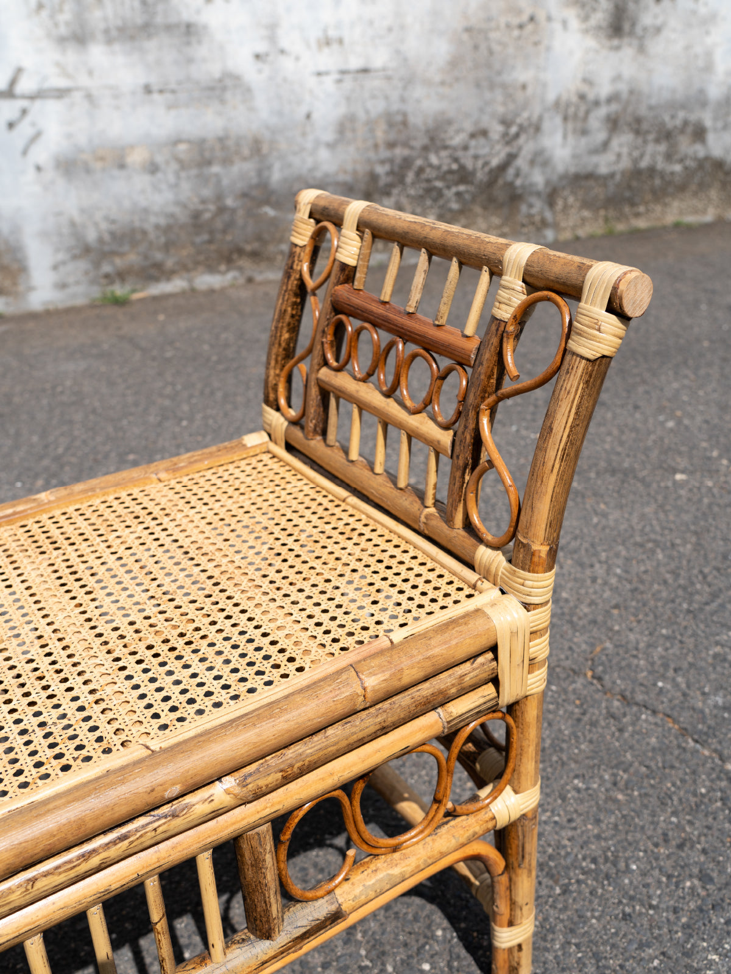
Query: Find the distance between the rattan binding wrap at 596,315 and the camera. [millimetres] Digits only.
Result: 979
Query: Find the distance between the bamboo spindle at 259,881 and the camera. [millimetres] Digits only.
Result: 995
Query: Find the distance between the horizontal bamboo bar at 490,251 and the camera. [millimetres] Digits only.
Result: 1089
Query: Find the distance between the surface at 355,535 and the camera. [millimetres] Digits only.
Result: 1216
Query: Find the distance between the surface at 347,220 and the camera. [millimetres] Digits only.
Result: 1266
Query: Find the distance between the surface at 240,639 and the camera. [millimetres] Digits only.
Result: 1066
